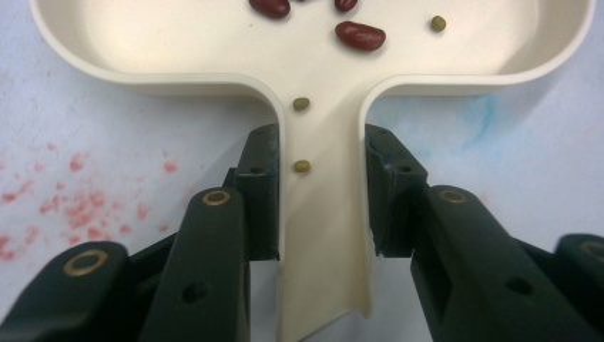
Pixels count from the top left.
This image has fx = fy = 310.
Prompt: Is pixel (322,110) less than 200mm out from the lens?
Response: yes

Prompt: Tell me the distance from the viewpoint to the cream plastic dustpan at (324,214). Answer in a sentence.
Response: The distance from the camera to the cream plastic dustpan at (324,214) is 9.9cm.

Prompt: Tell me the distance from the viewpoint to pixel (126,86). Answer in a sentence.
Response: The distance from the camera to pixel (126,86) is 8.7cm.

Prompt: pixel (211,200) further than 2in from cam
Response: yes

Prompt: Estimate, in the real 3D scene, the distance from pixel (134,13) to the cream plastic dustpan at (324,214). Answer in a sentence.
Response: Measured in 3D, the distance from pixel (134,13) to the cream plastic dustpan at (324,214) is 9.0cm.

